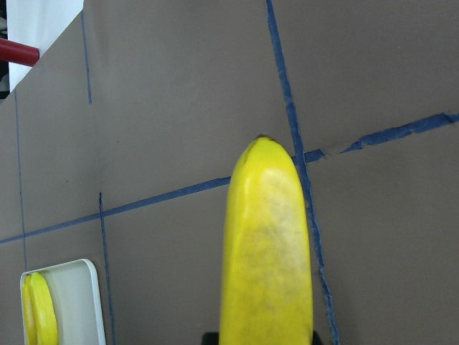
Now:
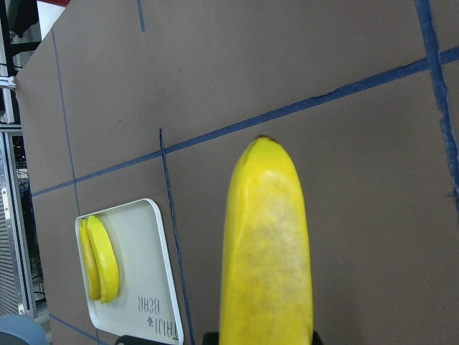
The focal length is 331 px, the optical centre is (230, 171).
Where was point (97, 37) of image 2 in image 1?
[52, 102]
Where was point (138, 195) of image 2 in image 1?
[78, 255]
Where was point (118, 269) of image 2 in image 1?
[57, 329]
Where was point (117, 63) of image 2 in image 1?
[67, 128]
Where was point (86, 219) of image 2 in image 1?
[30, 276]
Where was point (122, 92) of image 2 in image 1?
[70, 155]
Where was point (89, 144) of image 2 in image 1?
[39, 200]
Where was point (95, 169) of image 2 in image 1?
[43, 225]
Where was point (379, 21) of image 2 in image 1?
[264, 123]
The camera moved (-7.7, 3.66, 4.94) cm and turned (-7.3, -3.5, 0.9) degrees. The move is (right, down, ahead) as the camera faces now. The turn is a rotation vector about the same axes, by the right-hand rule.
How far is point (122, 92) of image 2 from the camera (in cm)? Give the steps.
Same point in image 1: (70, 155)
Lens distortion: small
Corrected for the turn = (70, 155) rotated by (7.3, 3.5, -0.9) degrees = (92, 116)
Shift in x = 92 − 122 = -30 px
Pixels from centre = 92 − 230 = -138 px
Depth = (focal length × move right − pixels from centre × move ahead) ÷ shift = (331 × (-7.7) − (-138) × 4.94) ÷ (-30) = (-2548.7 − (-681.72)) ÷ (-30) = -1866.98 ÷ (-30) = 62.2 cm
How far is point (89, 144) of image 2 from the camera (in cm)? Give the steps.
Same point in image 1: (39, 200)
Lens distortion: small
Corrected for the turn = (39, 200) rotated by (7.3, 3.5, -0.9) degrees = (66, 160)
Shift in x = 66 − 89 = -23 px
Pixels from centre = 66 − 230 = -164 px
Depth = (focal length × move right − pixels from centre × move ahead) ÷ shift = (331 × (-7.7) − (-164) × 4.94) ÷ (-23) = (-2548.7 − (-810.16)) ÷ (-23) = -1738.54 ÷ (-23) = 75.6 cm
